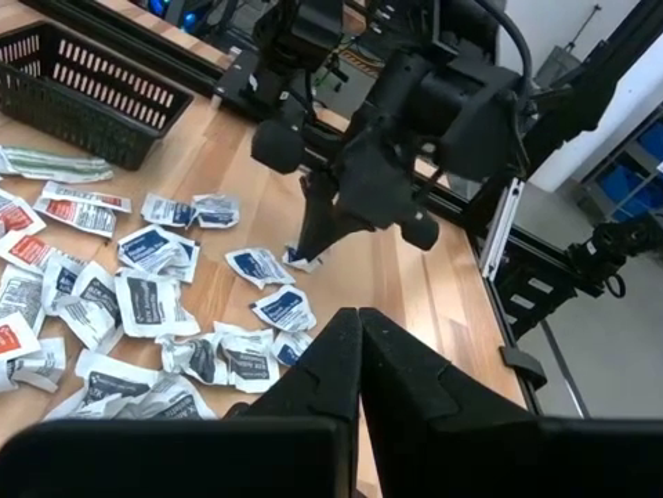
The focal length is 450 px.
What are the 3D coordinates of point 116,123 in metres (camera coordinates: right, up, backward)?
(-0.181, 0.105, -0.371)

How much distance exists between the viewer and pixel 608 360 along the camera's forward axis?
2470 mm

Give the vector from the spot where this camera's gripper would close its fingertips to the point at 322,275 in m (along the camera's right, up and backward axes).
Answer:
(-0.016, -0.006, -0.326)

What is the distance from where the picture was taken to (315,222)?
393 millimetres

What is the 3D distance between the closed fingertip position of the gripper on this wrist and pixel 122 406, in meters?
0.188

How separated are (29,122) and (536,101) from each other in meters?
0.558

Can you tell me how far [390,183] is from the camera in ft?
1.113

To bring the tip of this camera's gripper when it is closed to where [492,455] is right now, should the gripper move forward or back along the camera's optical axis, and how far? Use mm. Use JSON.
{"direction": "back", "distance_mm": 68}

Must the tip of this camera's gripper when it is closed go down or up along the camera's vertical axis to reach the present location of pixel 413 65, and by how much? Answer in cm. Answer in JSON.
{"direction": "up", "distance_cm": 15.0}

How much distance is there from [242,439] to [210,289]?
12.99 inches

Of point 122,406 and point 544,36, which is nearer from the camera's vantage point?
point 122,406

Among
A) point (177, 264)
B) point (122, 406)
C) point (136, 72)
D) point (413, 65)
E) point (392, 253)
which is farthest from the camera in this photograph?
point (392, 253)

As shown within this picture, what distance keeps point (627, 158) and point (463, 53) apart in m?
4.141

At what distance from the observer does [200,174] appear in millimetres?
457

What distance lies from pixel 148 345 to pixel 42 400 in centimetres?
6.7

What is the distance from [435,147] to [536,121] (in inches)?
14.40

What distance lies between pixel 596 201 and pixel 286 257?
4071mm

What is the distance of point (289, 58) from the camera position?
0.550 metres

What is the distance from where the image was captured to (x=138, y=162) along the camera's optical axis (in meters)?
0.399

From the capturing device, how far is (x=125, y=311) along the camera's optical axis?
28.7cm

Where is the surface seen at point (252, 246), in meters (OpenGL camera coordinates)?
(-0.074, 0.002, -0.415)

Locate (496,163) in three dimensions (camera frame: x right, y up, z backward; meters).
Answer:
(0.117, 0.060, -0.321)

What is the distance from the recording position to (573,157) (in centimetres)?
339.5

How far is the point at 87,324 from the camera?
0.266m

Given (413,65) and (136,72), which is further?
(136,72)

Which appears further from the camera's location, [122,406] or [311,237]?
[311,237]

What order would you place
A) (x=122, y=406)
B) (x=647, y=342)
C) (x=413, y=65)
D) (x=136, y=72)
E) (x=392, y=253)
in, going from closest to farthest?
(x=122, y=406) → (x=413, y=65) → (x=136, y=72) → (x=392, y=253) → (x=647, y=342)
